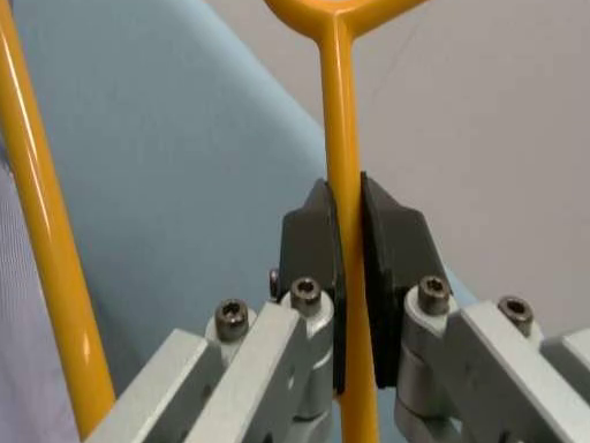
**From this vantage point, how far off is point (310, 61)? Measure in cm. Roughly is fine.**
62 centimeters.

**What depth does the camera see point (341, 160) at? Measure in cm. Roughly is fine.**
13 centimeters.

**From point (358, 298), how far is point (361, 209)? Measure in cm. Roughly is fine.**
2 centimeters.

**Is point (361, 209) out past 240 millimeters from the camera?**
No.

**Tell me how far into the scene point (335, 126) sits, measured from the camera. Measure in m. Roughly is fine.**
0.13 meters.

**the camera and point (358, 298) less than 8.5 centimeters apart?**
No.

